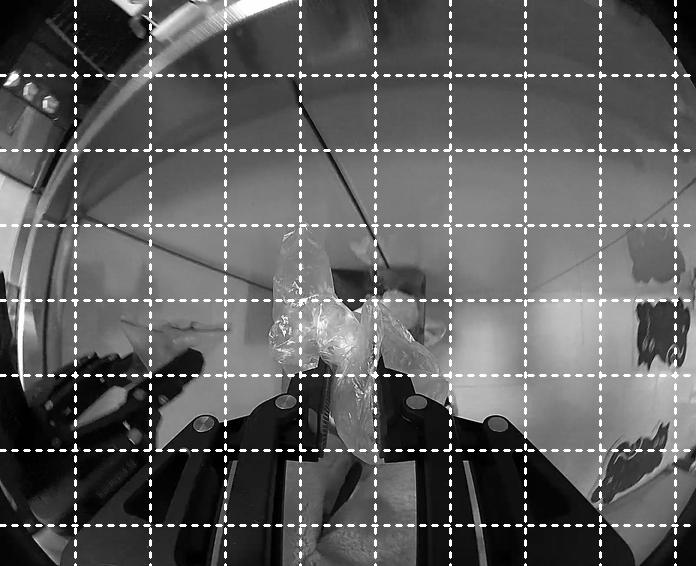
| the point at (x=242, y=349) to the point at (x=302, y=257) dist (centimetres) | 60.4 |
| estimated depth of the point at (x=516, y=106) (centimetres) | 10.8 |
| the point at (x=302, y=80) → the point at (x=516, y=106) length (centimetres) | 12.6 |
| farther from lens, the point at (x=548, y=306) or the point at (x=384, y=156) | point at (x=548, y=306) |
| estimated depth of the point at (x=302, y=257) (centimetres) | 12.2 |
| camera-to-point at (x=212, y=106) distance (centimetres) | 12.5 |
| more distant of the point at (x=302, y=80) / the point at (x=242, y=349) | point at (x=242, y=349) |
